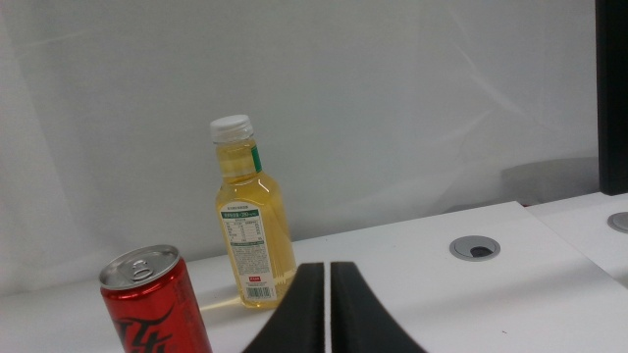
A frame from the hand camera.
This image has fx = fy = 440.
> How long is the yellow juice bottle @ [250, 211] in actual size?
20cm
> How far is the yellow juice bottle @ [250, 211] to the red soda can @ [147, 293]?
15cm
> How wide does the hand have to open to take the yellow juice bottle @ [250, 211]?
7cm
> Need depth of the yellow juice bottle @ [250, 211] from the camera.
43cm
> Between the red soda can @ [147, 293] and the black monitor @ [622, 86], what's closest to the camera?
The red soda can
